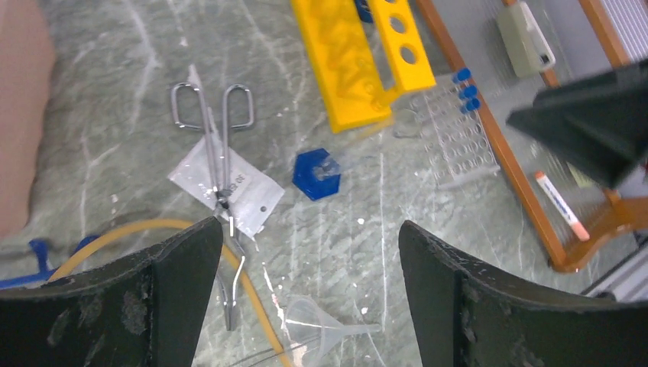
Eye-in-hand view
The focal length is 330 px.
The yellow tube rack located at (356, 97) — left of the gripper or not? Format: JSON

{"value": false}

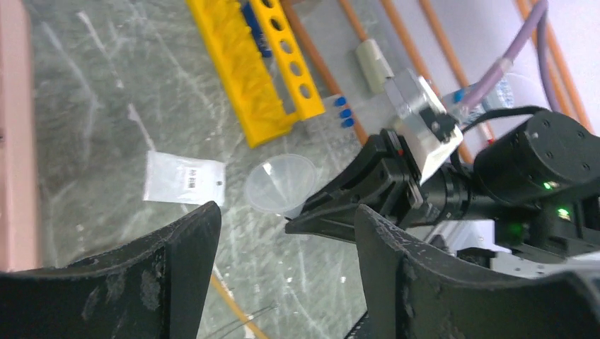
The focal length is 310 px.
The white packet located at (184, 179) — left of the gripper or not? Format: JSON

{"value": true}

